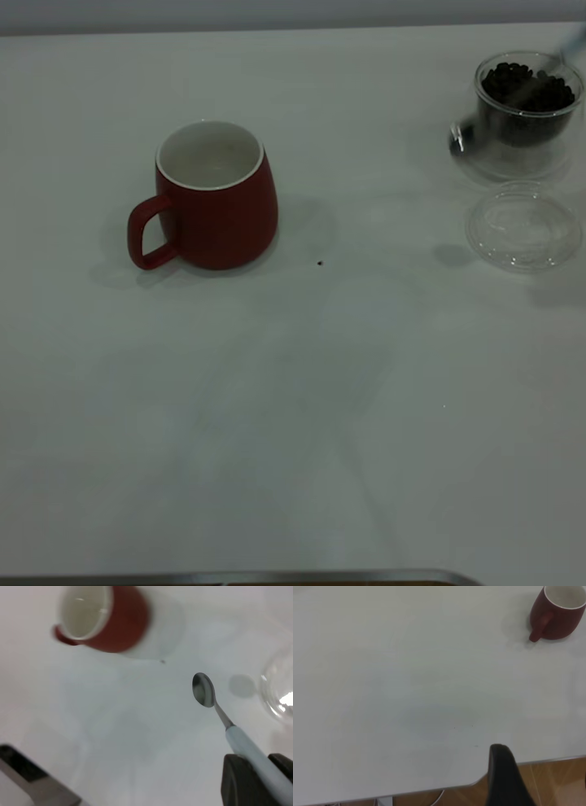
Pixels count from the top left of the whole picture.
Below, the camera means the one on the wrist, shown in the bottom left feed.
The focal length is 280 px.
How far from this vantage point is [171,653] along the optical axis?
35.3 centimetres

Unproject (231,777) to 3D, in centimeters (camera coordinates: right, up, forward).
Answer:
(3.4, -3.0, 10.8)

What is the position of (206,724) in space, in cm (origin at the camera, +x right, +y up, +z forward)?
(7.4, -3.1, 33.0)

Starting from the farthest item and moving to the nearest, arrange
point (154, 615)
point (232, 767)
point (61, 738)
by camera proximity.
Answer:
point (61, 738)
point (154, 615)
point (232, 767)

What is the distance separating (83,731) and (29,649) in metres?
0.18

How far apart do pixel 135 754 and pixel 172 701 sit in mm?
91

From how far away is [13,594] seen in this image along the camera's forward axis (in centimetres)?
50.8

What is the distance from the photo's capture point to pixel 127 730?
387 mm

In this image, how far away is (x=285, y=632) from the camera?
28.9 centimetres

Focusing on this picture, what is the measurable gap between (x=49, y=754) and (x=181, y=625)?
0.985 feet

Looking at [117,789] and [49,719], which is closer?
[117,789]

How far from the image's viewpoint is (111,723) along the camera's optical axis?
401 mm

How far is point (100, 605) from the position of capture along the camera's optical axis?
0.32 m

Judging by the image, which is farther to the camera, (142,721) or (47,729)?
(47,729)

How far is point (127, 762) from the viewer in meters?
0.39

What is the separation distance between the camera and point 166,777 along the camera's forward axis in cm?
35.7

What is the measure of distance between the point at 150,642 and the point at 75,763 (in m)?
0.22
